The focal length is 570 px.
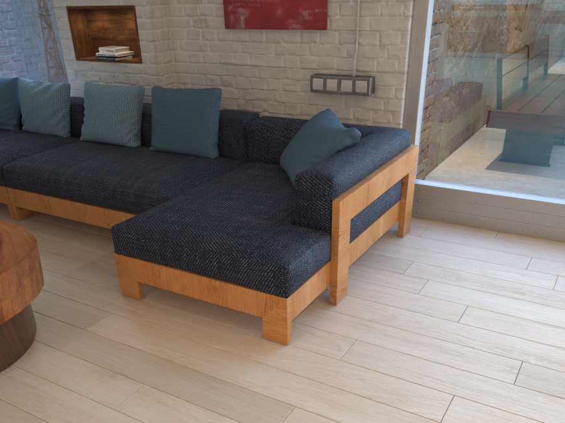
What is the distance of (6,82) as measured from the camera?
461 centimetres

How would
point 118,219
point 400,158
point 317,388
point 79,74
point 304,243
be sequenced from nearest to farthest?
1. point 317,388
2. point 304,243
3. point 400,158
4. point 118,219
5. point 79,74

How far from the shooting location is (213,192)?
121 inches

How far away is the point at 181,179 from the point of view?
3342mm

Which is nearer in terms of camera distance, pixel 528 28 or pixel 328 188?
pixel 328 188

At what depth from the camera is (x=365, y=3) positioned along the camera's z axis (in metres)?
3.55

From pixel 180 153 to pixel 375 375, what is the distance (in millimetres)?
2131

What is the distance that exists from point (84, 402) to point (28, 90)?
311cm

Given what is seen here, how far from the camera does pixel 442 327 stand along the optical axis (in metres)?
2.56

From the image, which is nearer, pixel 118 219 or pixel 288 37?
pixel 118 219

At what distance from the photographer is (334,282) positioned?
272 cm

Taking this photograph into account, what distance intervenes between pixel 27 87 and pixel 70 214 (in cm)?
142

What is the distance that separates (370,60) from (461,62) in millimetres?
523

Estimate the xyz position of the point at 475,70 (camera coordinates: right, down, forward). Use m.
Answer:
(1.09, -0.78, 3.44)

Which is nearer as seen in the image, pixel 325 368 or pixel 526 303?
pixel 325 368

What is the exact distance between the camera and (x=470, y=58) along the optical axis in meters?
3.44

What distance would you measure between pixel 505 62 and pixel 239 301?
2.04 metres

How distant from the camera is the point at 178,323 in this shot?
8.64 ft

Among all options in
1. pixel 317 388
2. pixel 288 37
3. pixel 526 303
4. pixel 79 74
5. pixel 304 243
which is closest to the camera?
pixel 317 388

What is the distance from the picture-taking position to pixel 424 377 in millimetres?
2207

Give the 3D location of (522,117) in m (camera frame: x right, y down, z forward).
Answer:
(1.35, -0.52, 3.39)

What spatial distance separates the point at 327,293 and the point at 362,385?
0.77m

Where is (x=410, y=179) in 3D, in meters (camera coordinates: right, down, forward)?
(0.74, -0.18, 3.41)
